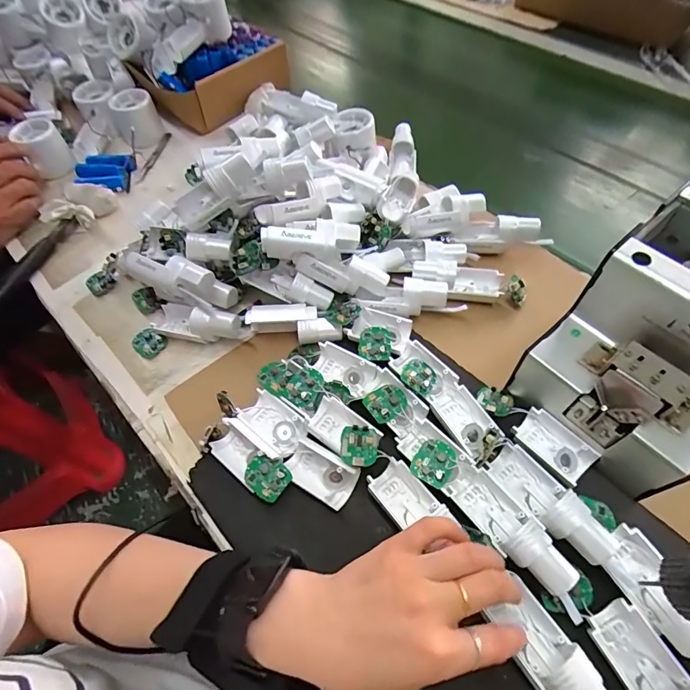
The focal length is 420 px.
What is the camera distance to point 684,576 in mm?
190

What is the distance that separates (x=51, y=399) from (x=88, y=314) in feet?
1.95

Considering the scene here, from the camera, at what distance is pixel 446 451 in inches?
12.77

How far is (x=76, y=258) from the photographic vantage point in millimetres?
516

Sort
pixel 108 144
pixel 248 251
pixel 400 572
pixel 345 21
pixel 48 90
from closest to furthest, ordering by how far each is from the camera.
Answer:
pixel 400 572
pixel 248 251
pixel 108 144
pixel 48 90
pixel 345 21

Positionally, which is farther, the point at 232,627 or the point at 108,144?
the point at 108,144

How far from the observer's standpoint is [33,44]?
70.5 cm

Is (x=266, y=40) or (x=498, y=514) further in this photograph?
(x=266, y=40)

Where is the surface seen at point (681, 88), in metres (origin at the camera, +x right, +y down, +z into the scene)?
(0.513, -0.392, 0.643)

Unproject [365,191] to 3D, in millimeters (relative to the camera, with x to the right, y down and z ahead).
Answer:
(22, -165, 452)

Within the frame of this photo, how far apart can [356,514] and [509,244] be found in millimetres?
320

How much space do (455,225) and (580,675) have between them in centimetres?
37.9

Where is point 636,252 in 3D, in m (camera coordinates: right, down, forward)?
(0.191, -0.061, 0.276)

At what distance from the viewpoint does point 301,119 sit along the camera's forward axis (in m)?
0.52

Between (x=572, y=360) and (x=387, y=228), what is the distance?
22.1cm

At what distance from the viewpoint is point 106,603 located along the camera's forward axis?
0.26m

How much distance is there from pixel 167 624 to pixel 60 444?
872 mm

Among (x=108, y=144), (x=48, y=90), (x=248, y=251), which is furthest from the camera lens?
(x=48, y=90)

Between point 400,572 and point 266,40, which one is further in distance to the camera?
point 266,40

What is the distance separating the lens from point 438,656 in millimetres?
209

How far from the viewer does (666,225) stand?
1.051 feet

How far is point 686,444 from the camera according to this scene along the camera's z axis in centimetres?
27.6

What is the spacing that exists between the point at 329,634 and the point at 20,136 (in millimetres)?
703
